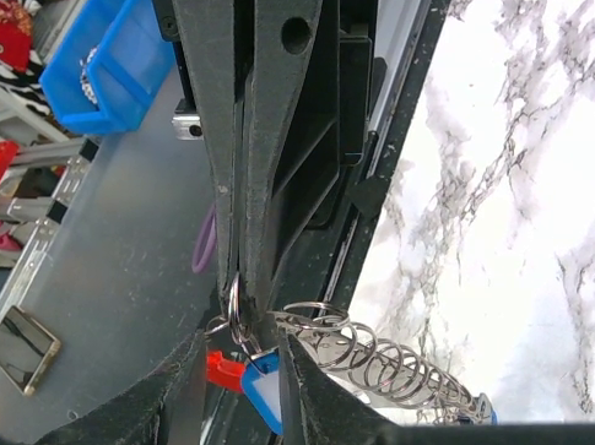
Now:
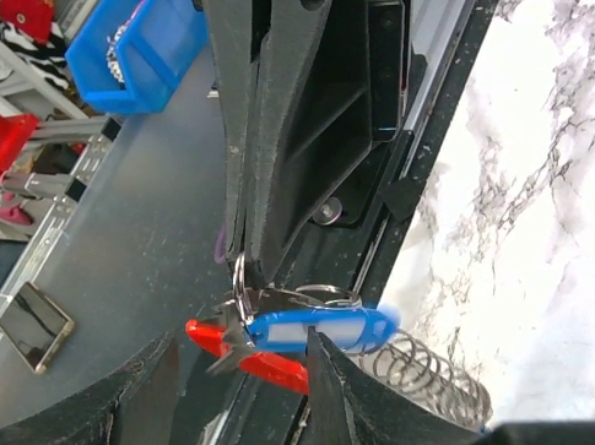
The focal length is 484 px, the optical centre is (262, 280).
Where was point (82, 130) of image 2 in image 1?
[62, 153]
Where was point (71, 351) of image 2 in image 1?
[58, 370]
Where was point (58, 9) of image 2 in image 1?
[36, 37]
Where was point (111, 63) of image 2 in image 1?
[84, 85]
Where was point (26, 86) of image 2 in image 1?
[8, 114]
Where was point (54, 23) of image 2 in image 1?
[32, 51]
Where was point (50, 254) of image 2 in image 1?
[35, 276]
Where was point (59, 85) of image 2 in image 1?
[41, 111]
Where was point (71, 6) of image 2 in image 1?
[49, 34]
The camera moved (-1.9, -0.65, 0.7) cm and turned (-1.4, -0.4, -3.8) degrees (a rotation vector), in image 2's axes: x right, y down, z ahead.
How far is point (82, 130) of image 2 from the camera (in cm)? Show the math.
Same point in image 1: (62, 153)
Lens distortion: small
Corrected for the turn = (62, 153) rotated by (1.4, 0.4, 3.8) degrees = (74, 128)
Parallax in x = 74 - 82 = -8 px, too small to triangulate
Depth by eye: about 80.6 cm
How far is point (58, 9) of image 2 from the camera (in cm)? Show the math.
Same point in image 1: (36, 37)
Lens distortion: small
Corrected for the turn = (36, 37) rotated by (1.4, 0.4, 3.8) degrees = (54, 8)
Parallax in x = 54 - 58 = -4 px, too small to triangulate
Depth by eye: about 182.9 cm
